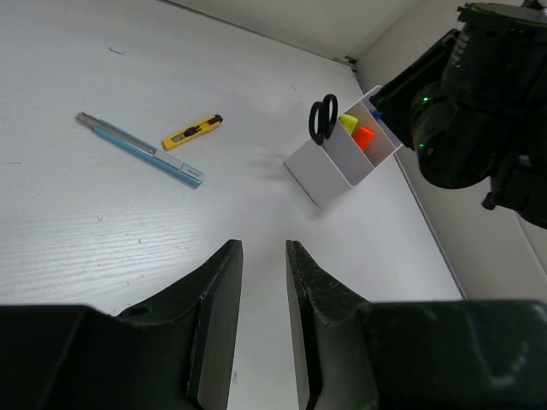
Is the blue pen at pixel [141, 149] in excess of 200 millimetres from the lens? True or false?
True.
Tell me if the yellow-black cutter at pixel [191, 131] is farther away than the spot at [466, 55]. True or false?
True.
How far is it from the blue pen at pixel [141, 149] over to the yellow-black cutter at pixel [191, 131]?
Around 75 millimetres.
Length of the straight line joining the spot at [435, 154] and the spot at [120, 167]?
Estimated: 297 millimetres.
Say the depth of the spot at [495, 117].
It's about 225 millimetres away.
